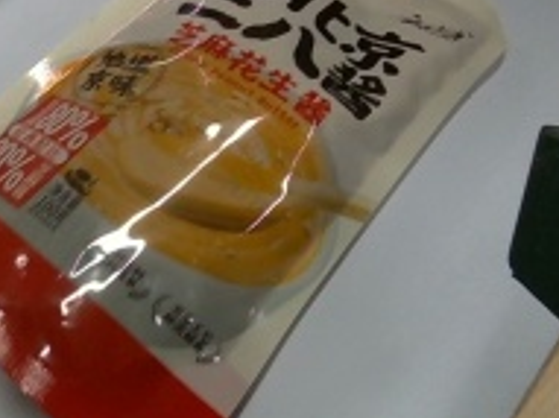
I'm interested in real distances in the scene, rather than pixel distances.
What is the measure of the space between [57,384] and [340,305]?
6.5 centimetres

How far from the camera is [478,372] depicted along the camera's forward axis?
150 millimetres

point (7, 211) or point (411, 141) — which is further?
point (411, 141)

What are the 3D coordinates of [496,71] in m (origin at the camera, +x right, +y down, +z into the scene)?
(0.060, -0.039, 0.192)

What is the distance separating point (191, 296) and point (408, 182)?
0.067 meters

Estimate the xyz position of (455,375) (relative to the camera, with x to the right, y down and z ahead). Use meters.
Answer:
(0.036, 0.035, 0.148)

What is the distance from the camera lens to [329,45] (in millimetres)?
167

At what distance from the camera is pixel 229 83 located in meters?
0.151

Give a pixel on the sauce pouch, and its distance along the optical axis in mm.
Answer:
(197, 203), 136 mm

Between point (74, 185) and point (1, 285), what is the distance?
0.026 meters

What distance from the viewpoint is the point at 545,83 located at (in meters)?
0.193

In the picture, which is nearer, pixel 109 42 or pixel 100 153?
pixel 100 153

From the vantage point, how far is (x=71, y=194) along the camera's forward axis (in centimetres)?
13.3

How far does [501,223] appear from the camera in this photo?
0.169 meters

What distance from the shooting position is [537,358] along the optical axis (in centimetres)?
15.4

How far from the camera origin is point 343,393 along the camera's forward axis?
0.142 m

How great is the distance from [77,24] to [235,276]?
9.1 cm
